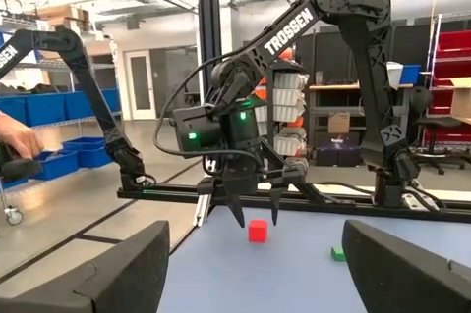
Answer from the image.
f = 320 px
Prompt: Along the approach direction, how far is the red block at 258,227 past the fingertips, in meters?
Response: Roughly 0.378 meters ahead of the tips.

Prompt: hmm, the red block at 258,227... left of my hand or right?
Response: right

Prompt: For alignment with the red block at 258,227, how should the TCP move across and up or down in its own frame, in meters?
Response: It's 0.044 meters right and 0.211 meters down.

